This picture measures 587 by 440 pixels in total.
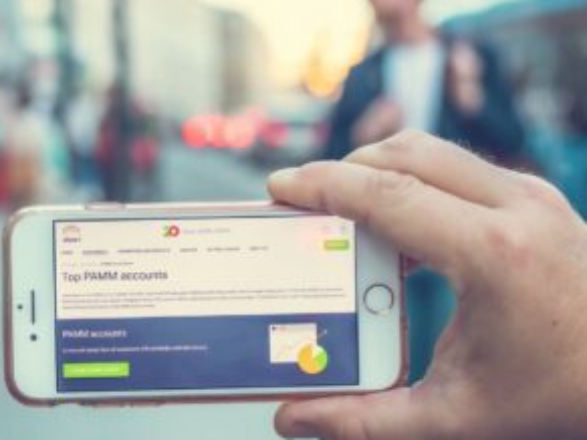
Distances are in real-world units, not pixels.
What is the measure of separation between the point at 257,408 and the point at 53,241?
22.4 ft

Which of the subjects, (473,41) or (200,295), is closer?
(200,295)

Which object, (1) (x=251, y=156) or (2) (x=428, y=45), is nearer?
(2) (x=428, y=45)

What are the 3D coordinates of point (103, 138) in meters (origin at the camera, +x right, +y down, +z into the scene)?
(-2.18, -0.94, 18.76)

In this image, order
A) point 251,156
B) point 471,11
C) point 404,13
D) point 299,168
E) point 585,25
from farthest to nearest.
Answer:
point 251,156 → point 471,11 → point 585,25 → point 404,13 → point 299,168

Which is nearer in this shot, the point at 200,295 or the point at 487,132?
the point at 200,295

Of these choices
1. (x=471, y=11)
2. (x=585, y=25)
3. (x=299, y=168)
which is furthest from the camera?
(x=471, y=11)

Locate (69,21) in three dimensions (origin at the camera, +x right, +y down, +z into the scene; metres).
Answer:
(-2.44, -2.17, 17.80)

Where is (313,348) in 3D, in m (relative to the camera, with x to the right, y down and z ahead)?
(0.02, 0.13, 1.61)

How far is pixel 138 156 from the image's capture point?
76.5 ft

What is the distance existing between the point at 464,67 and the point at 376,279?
3204 mm

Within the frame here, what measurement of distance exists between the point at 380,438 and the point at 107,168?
15.8 metres

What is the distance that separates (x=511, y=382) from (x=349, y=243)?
25 centimetres

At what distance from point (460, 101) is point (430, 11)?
21641 millimetres

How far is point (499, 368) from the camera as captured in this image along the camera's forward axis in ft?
4.50

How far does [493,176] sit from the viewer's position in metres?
1.38

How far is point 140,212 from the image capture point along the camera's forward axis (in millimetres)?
1595

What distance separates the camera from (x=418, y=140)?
139cm

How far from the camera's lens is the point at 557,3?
17.5 meters

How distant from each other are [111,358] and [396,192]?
365 millimetres

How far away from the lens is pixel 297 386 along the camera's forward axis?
1.60 metres

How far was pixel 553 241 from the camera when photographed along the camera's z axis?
1.35 metres

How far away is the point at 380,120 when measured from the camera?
4.39 metres
